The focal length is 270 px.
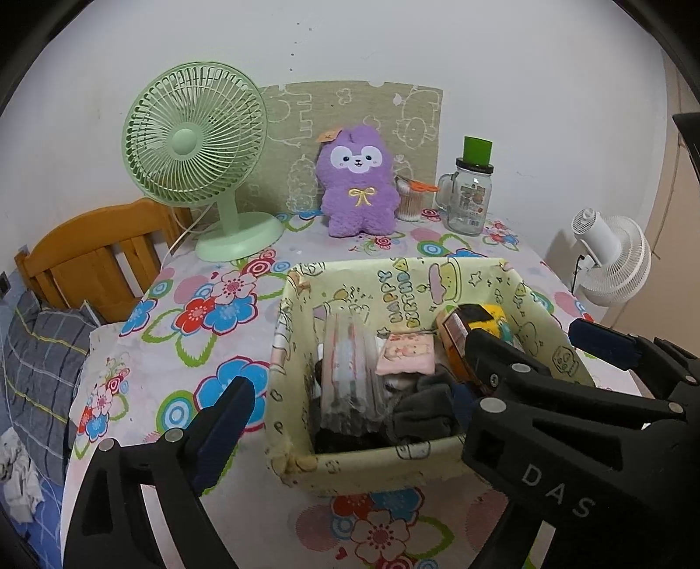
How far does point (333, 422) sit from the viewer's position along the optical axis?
5.88 inches

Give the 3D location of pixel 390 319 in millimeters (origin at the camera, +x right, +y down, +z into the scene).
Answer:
(34, 12, 241)

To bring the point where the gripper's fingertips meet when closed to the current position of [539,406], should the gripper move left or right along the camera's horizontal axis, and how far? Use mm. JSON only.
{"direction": "right", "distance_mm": 59}

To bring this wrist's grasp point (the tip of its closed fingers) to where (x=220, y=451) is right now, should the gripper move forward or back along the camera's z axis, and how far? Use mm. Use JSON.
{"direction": "back", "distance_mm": 56}

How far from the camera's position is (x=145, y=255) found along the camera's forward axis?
525mm

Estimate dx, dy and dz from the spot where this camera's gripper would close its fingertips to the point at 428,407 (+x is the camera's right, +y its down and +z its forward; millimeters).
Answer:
(43, 22, 9)

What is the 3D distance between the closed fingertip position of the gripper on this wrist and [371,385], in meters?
0.04

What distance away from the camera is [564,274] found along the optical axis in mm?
742

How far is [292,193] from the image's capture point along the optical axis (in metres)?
0.53

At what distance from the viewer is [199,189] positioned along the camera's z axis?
11.72 inches

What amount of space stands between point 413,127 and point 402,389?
518mm

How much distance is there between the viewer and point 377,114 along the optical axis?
0.43 metres

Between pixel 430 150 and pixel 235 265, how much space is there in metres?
0.45

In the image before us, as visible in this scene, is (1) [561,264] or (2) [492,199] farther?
(1) [561,264]

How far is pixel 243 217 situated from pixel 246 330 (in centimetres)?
29.5

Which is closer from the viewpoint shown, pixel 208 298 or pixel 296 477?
pixel 296 477

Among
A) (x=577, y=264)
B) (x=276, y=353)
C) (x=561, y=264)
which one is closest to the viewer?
(x=276, y=353)

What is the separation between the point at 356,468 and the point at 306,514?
10.6 cm

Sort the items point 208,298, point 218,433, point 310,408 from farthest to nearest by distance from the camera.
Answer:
point 208,298 > point 310,408 > point 218,433

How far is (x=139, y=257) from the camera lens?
0.52 m

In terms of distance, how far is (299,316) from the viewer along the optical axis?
0.19 meters

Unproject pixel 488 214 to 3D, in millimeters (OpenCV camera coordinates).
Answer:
(329, -220, 564)

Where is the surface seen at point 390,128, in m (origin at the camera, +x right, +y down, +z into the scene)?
(0.076, -0.359, 0.454)

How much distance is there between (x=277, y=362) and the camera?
0.458 feet

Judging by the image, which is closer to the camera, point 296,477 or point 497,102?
point 296,477

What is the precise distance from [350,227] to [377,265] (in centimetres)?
24.9

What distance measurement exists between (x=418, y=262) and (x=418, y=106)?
43.2cm
